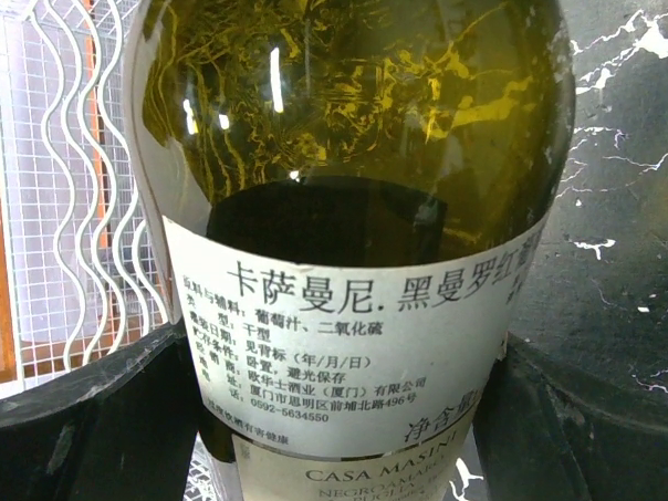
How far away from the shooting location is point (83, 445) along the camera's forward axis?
0.072 m

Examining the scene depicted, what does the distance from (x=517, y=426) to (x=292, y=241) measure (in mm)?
64

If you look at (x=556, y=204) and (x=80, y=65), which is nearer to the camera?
(x=556, y=204)

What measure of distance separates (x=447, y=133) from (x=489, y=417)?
0.077 m

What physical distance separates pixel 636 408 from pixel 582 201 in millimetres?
151

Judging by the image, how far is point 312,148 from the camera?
5.9 cm

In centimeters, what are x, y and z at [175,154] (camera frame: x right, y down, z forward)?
(-2.1, -1.3, 6.3)

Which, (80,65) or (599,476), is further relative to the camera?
(80,65)

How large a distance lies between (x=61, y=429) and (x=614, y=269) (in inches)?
7.96

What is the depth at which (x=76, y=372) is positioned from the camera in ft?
0.315

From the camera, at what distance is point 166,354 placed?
0.105 metres

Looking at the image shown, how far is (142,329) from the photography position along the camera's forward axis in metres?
0.441

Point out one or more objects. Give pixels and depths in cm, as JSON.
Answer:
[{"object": "wine bottle", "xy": [357, 124], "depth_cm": 5.8}]

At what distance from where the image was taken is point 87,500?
7.3cm

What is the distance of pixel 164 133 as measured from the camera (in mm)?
64

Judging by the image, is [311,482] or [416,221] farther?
[311,482]

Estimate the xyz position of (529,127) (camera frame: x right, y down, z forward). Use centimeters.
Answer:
(2.6, -1.6, 6.3)

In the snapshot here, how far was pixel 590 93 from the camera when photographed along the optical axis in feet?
0.650
